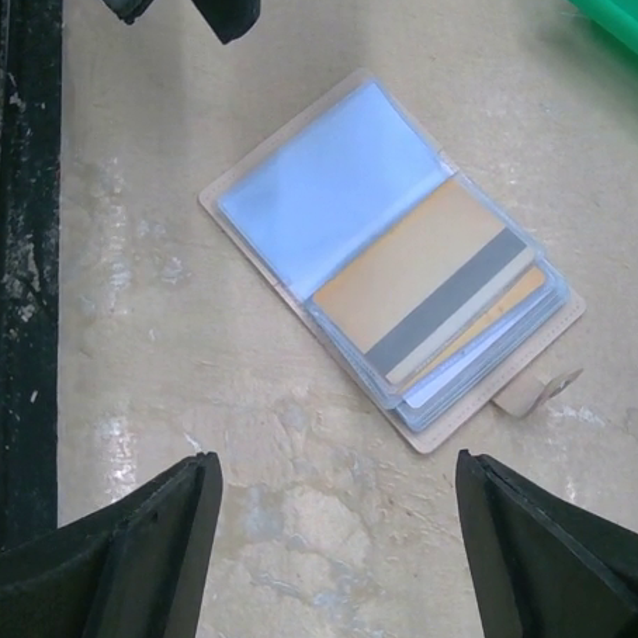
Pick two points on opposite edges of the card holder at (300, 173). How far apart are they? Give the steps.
Actual size ≈ 15.9 cm
Edges: (283, 127), (507, 383)
Apparent size = √((507 - 283)² + (383 - 127)²) = 340 px
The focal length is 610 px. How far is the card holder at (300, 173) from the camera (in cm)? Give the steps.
Depth = focal length × actual size / apparent size = 610 × 15.9 / 340 = 28.5 cm
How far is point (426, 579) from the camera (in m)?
0.259
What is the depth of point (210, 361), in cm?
27.5
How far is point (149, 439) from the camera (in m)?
0.268
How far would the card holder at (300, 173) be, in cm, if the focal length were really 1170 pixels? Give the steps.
Depth = focal length × actual size / apparent size = 1170 × 15.9 / 340 = 54.7 cm
